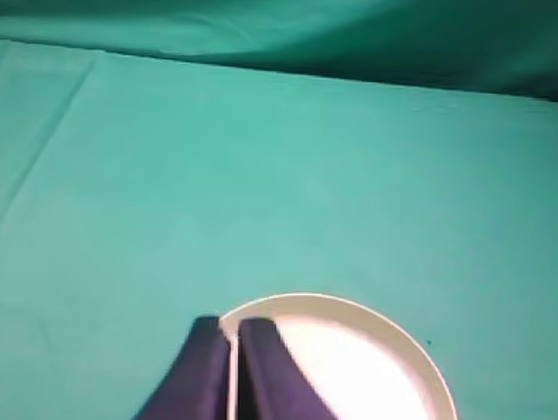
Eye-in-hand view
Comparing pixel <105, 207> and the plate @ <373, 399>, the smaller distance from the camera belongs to the plate @ <373, 399>.
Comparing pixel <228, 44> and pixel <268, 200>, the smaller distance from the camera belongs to pixel <268, 200>.
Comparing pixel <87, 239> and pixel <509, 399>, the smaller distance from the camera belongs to pixel <509, 399>.
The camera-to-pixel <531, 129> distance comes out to 69.8cm.
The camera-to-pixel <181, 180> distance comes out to 64.2cm.
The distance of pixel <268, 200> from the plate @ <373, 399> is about 20.4cm.
